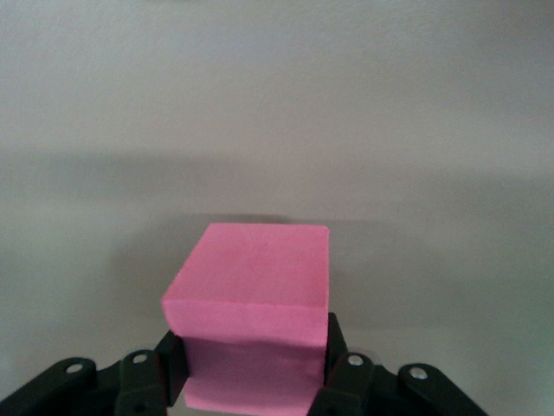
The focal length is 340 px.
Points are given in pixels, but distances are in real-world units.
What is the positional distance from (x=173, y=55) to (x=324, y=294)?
0.155 meters

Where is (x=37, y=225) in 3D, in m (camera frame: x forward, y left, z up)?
(0.227, 0.165, -0.010)

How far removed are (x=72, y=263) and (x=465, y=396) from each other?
24.6 centimetres

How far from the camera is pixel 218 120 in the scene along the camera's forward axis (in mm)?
199

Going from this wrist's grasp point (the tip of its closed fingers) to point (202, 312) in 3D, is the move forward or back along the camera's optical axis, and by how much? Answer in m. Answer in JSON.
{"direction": "back", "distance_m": 0.046}

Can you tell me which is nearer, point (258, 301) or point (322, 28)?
point (258, 301)

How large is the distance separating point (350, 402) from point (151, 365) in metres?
0.065

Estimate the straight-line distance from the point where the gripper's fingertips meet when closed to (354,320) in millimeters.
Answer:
106

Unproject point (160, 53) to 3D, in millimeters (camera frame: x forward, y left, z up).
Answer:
(186, 67, 89)

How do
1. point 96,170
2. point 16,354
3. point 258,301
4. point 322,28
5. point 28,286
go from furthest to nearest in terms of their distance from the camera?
point 16,354, point 28,286, point 96,170, point 322,28, point 258,301

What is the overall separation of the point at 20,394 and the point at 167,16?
0.588 feet

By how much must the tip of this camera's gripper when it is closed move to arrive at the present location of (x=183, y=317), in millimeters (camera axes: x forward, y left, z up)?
(-44, 24, 24)

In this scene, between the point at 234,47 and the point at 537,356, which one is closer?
the point at 234,47

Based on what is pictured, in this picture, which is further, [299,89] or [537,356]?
[537,356]

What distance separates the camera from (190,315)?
0.120 m

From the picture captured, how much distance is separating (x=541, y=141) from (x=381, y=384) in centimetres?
18.1

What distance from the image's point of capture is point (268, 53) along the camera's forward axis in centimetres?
18.5

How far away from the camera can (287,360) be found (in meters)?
0.122

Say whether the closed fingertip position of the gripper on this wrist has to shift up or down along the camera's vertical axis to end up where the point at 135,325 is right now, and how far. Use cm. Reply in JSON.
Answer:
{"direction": "down", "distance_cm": 2.5}

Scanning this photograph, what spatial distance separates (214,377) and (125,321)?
0.510ft

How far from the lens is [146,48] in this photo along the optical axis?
0.610 feet

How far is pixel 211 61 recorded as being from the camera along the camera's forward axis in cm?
18.7

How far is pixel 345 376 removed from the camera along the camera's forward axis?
105 mm

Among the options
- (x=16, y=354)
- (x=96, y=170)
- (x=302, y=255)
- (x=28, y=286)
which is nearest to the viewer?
(x=302, y=255)

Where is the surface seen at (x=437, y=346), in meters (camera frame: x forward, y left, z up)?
(0.255, -0.121, -0.103)

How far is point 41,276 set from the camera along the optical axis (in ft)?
0.791

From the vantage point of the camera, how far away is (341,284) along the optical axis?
0.235 meters
